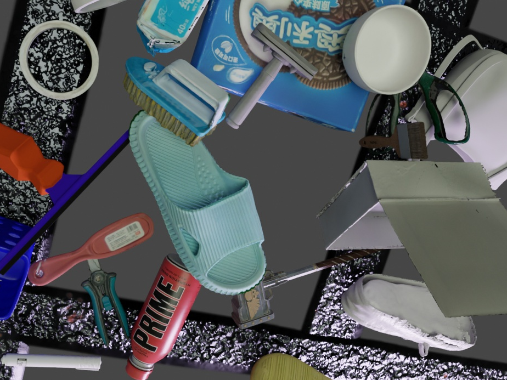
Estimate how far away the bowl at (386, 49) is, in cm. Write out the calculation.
Opposite edges: (388, 5), (388, 94)
Actual size ≈ 11.1 cm
Size in the image = 94 − 5 = 89 px
Focal length ≈ 500 px
Depth = focal length × actual size / size in the image = 500 × 11.1 / 89 = 62.4 cm
